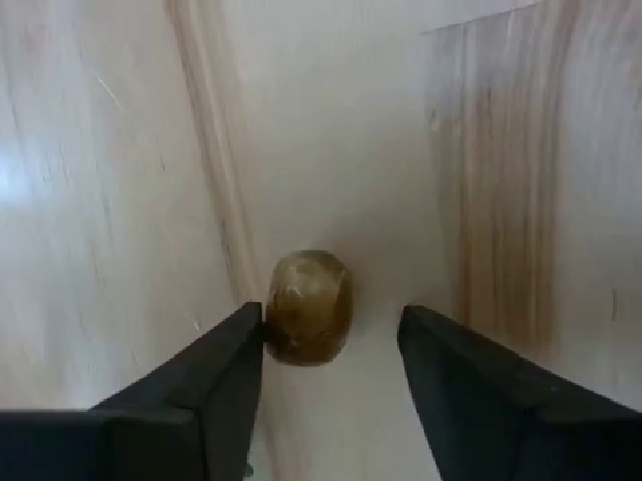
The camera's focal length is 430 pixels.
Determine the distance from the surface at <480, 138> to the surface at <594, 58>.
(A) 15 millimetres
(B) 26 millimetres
(B) 26 millimetres
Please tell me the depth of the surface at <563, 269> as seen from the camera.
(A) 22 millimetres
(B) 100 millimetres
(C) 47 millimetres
(B) 100 millimetres
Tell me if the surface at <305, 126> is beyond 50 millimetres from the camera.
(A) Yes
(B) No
(A) Yes
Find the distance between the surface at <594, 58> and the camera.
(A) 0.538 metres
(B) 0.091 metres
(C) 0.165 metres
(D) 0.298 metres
(B) 0.091 metres
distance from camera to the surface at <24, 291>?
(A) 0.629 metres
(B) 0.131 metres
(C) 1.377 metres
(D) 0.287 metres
(B) 0.131 metres
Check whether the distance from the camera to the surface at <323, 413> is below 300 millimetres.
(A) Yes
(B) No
(A) Yes
